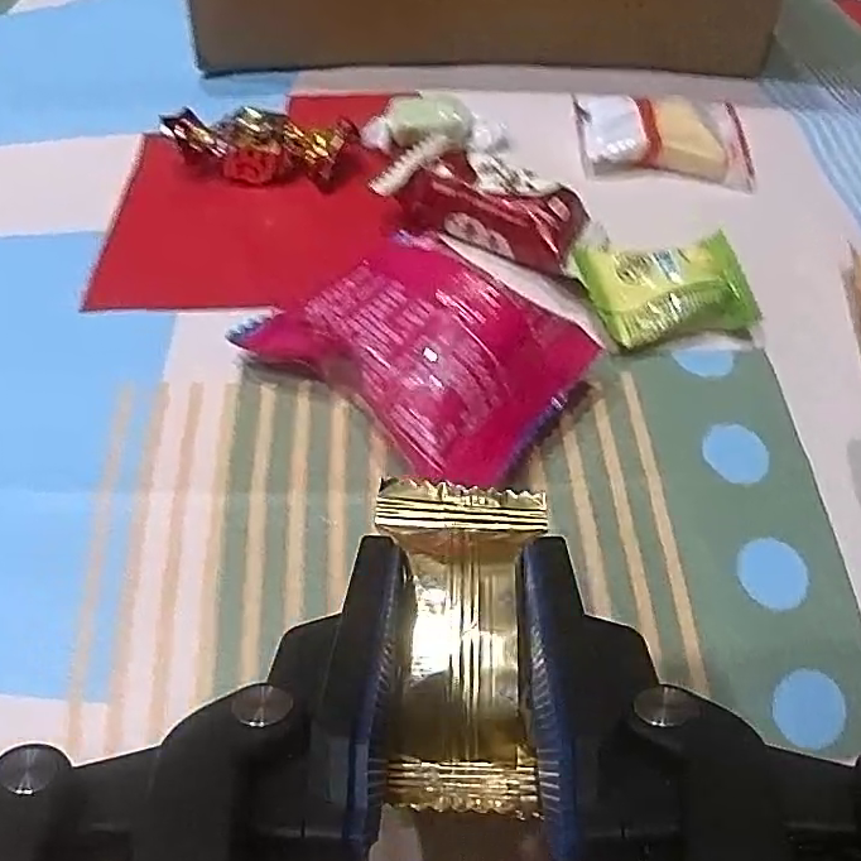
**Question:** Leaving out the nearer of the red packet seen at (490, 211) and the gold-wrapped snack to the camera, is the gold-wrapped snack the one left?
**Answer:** no

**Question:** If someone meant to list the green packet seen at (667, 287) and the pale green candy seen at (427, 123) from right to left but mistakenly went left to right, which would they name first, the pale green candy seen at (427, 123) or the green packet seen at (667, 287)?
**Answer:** the pale green candy

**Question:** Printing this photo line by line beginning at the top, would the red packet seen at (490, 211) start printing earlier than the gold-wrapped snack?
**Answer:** yes

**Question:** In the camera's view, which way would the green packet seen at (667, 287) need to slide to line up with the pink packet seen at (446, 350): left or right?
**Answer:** left

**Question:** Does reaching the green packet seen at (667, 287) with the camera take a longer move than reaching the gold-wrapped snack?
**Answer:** yes

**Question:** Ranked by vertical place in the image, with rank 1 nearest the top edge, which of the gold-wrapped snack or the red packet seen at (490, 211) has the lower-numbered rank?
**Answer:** the red packet

